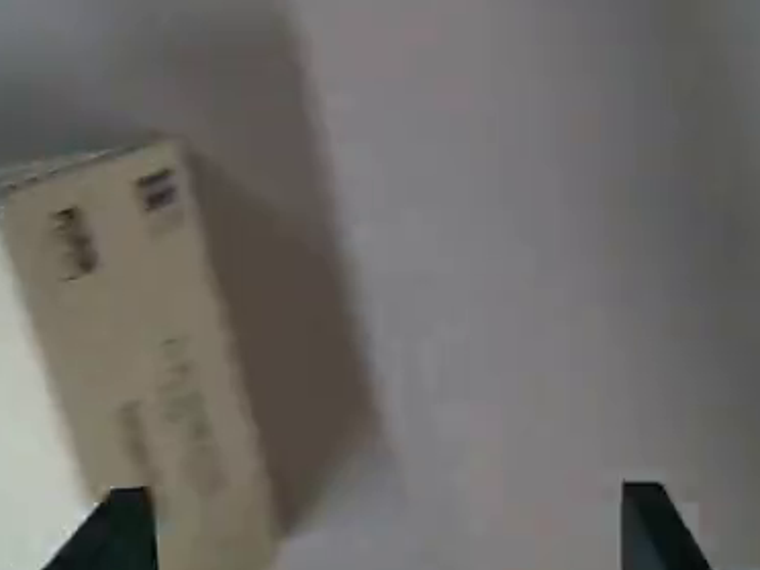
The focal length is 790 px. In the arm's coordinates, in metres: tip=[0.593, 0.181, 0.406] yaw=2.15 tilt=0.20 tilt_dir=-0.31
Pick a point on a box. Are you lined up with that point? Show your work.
Box: pixel (88, 334)
Spot straight below the gripper: (518, 155)
Gap right in the picture ≈ -0.228 m
Gap up in the picture ≈ -0.079 m
Picture right, in the arm's axes = (cos(yaw), sin(yaw)) = (cos(2.15), sin(2.15)) = (-0.547, 0.837)
Picture up, in the arm's axes = (-sin(yaw), cos(yaw)) = (-0.837, -0.547)
Move = gap right × picture right + gap up × picture up = -0.228 × (-0.547, 0.837) + (-0.079) × (-0.837, -0.547) = (0.191, -0.148) m
Target = tip + move = (0.593, 0.181) + (0.191, -0.148) = (0.784, 0.033) m
Length of the move = √(0.191² + (-0.148)²) = 0.242 m
Lined up (within 0.02 m)? 0.242 ≥ 0.02, so no
